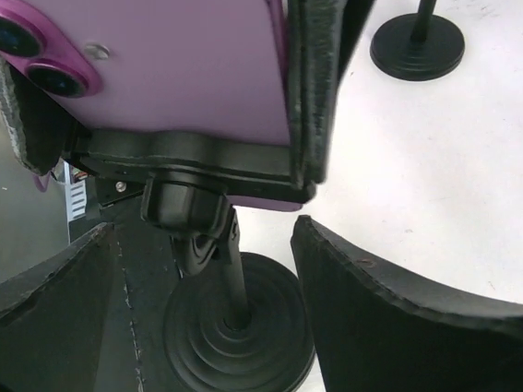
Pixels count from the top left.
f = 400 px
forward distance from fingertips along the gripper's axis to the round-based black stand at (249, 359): 24mm
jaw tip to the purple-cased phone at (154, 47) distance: 82mm
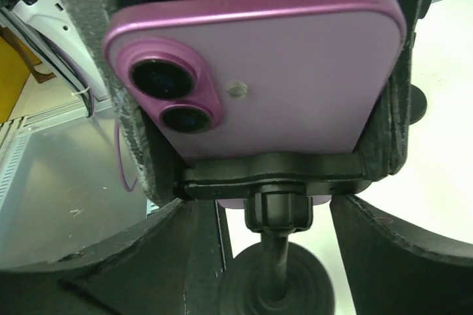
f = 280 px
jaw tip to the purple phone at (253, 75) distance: 88mm
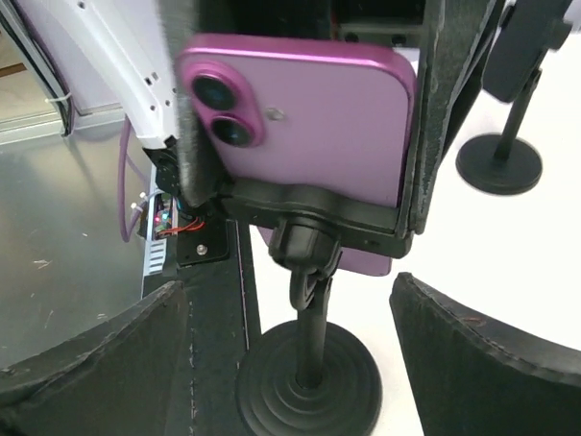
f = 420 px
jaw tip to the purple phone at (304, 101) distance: 65mm
